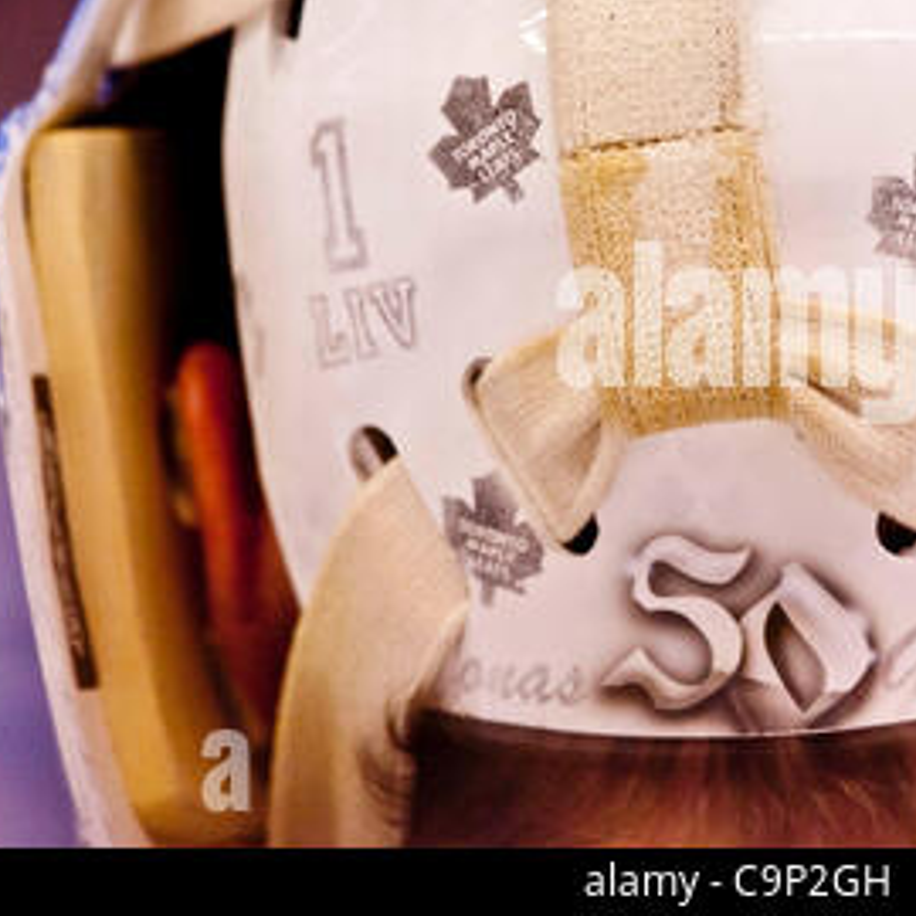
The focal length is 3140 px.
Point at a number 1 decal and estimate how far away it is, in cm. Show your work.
Location: (337, 198)
Edges: (323, 123), (351, 269)
Span in the image = sqrt((351 - 323)^2 + (269 - 123)^2) = 149 px
Physical span: about 2.4 cm
Distance from the camera = focal length * physical span / span in the image = 3140 * 2.4 / 149 = 50.6 cm
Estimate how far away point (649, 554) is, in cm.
50.6
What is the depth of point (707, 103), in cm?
48.5
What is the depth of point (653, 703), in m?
0.52
